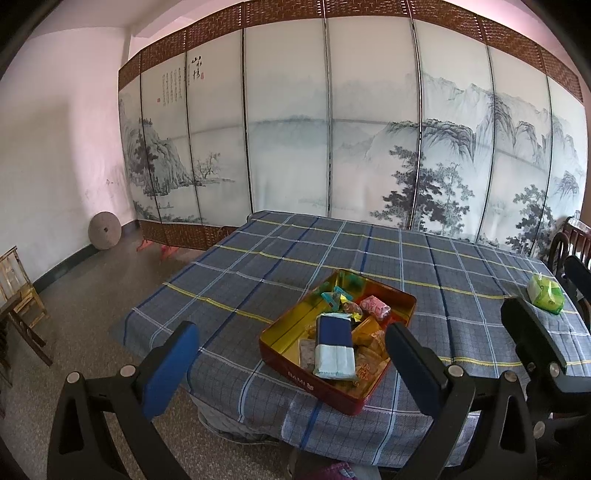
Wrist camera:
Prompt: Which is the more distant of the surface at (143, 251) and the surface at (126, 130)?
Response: Checking the surface at (143, 251) against the surface at (126, 130), the farther from the camera turns out to be the surface at (143, 251).

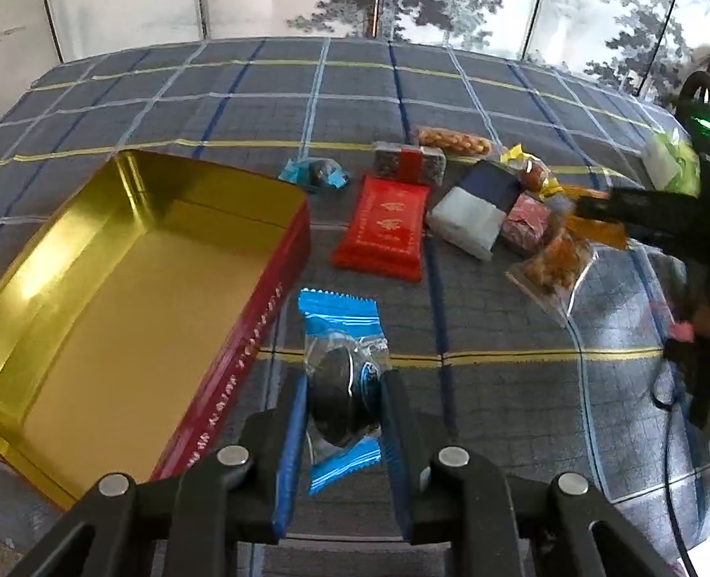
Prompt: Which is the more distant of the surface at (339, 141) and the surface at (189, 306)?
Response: Checking the surface at (339, 141) against the surface at (189, 306), the farther from the camera turns out to be the surface at (339, 141).

